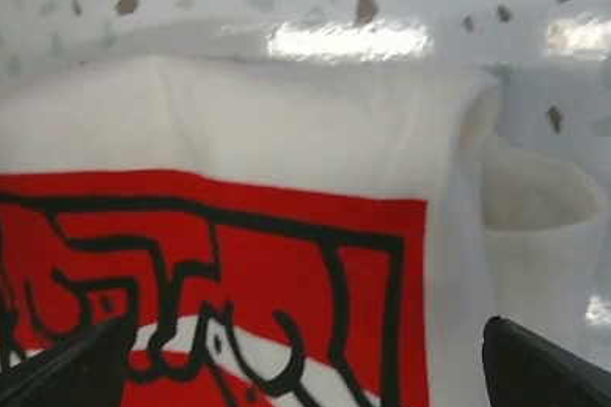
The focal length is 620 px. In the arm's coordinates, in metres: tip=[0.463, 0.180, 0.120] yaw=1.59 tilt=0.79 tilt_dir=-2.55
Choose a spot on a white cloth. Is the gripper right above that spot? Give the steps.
White cloth: at (388, 135)
Spot straight below the gripper: (374, 288)
Offset right in the picture ~ 0.003 m
Offset up in the picture ~ 0.045 m
Picture right, in the arm's axes = (cos(yaw), sin(yaw)) = (cos(1.59), sin(1.59)) = (-0.019, 1.000)
Picture up, in the arm's axes = (-sin(yaw), cos(yaw)) = (-1.000, -0.019)
Move = offset right * picture right + offset up * picture up = 0.003 * (-0.019, 1.000) + 0.045 * (-1.000, -0.019) = (-0.045, 0.002) m
Target = tip + move = (0.463, 0.180) + (-0.045, 0.002) = (0.418, 0.182) m
Length of the move = sqrt((-0.045)**2 + 0.002**2) = 0.045 m
Lined up (within 0.02 m)? 0.045 >= 0.02, so no
